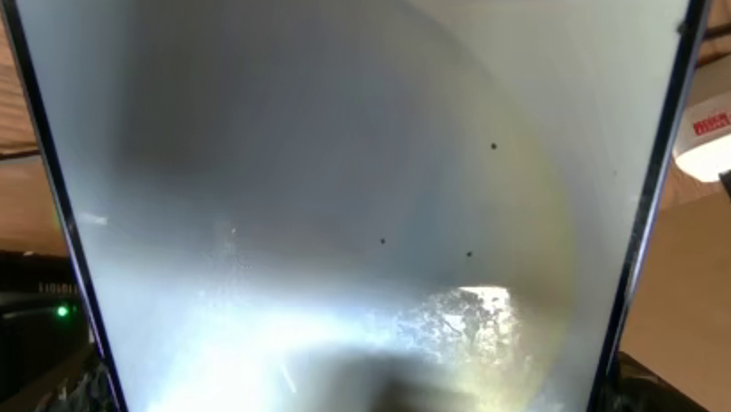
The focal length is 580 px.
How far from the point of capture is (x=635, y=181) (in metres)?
0.070

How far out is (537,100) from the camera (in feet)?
0.214

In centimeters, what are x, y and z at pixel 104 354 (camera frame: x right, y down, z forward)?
(-3.7, 2.1, 8.3)

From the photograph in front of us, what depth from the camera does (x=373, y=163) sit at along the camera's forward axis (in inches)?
2.70

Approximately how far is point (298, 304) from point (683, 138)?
321mm

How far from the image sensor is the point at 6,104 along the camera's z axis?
0.231 m

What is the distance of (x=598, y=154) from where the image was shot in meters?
0.069

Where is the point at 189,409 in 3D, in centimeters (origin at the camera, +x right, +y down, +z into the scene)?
(-2.6, 3.0, 8.7)

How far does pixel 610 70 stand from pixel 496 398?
1.93 inches

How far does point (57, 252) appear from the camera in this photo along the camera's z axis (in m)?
0.398

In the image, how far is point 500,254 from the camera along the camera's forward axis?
7.5cm

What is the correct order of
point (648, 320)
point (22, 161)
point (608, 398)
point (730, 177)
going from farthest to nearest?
point (648, 320)
point (730, 177)
point (22, 161)
point (608, 398)

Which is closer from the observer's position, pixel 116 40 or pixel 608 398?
pixel 116 40

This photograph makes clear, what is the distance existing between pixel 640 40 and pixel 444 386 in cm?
5.2

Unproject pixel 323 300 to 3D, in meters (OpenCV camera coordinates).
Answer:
(-0.005, 0.012, 0.077)

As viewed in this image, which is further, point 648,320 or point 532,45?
point 648,320

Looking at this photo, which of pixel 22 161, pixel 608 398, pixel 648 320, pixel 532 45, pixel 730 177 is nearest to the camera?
pixel 532 45

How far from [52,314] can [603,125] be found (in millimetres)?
415

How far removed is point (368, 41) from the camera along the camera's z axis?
0.202ft

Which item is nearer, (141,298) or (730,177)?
(141,298)

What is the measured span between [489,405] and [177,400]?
1.79 inches

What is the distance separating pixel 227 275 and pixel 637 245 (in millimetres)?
53

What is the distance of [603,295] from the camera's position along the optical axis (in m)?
0.078
